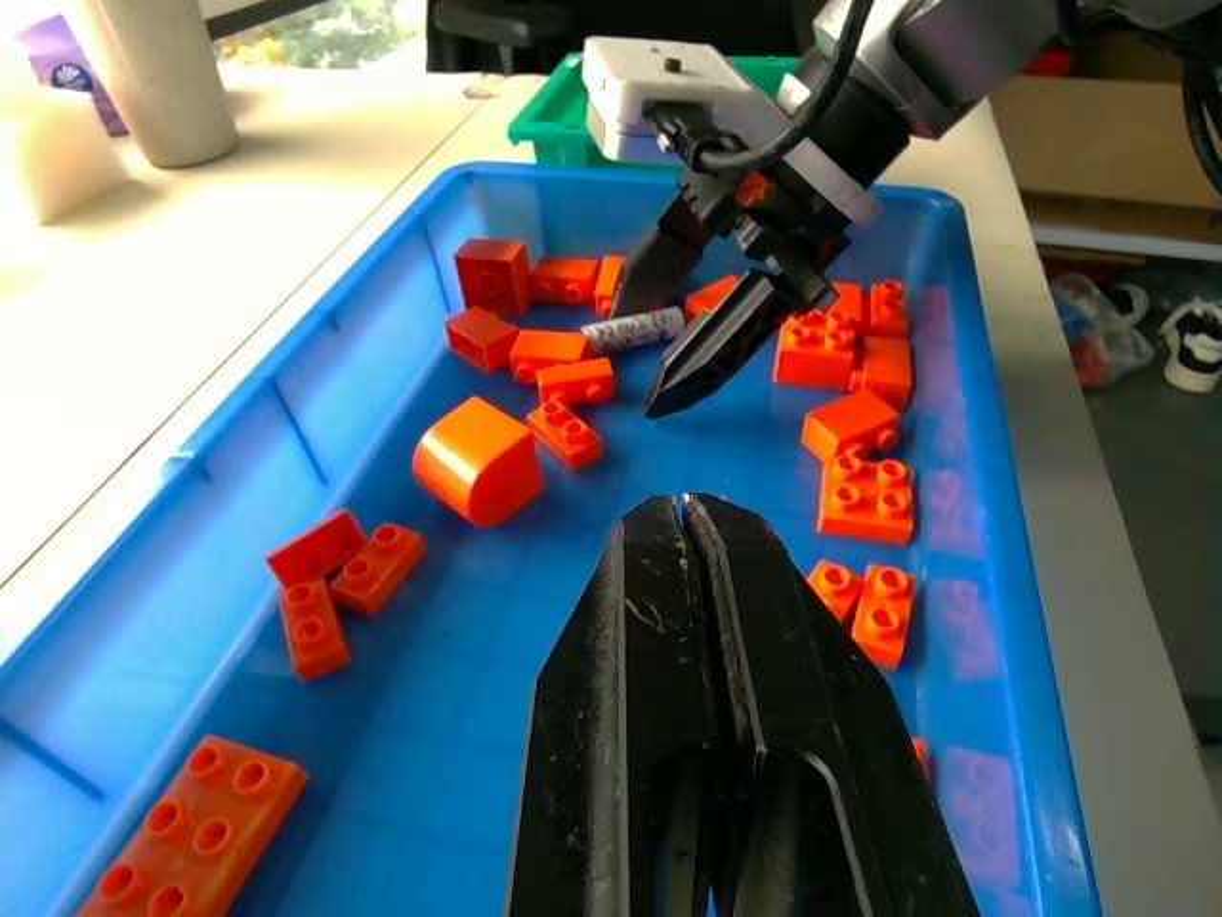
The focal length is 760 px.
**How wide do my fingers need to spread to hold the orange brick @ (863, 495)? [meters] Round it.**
0.03 meters

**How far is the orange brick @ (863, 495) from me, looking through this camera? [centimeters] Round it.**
25 centimeters

